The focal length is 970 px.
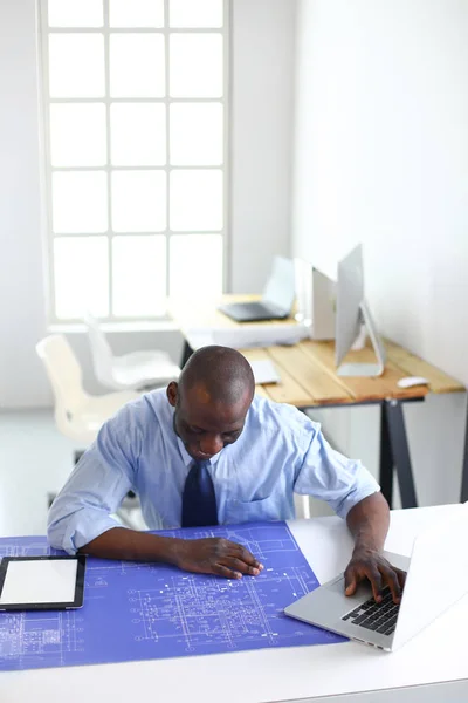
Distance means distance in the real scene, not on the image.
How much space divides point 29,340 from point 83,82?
4.96ft

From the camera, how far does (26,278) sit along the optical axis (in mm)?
5520

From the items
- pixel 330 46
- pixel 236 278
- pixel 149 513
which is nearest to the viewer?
pixel 149 513

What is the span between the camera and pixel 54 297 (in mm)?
5801

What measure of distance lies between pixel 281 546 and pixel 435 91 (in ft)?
6.58

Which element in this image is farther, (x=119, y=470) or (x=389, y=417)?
(x=389, y=417)

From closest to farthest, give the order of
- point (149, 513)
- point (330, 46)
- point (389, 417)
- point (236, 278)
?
point (149, 513), point (389, 417), point (330, 46), point (236, 278)

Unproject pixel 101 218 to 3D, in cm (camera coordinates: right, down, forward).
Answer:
(-79, -79, 573)

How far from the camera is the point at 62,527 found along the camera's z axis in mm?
2186

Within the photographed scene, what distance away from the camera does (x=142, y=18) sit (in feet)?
18.0

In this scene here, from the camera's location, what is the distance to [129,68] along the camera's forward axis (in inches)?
218

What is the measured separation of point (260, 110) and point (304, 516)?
3299 mm

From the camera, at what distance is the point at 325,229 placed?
16.5ft

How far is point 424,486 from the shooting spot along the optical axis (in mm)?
3861

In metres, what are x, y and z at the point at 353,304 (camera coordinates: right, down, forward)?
(0.45, -0.18, 3.66)

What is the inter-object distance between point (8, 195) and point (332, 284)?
7.20ft

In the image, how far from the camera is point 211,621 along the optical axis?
189 centimetres

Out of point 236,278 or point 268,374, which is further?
point 236,278

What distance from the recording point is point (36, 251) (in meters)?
5.49

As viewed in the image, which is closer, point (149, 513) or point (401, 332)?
point (149, 513)

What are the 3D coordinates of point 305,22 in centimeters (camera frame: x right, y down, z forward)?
(40, -180, 532)

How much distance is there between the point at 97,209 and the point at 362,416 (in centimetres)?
214

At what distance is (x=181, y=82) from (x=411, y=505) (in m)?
3.11
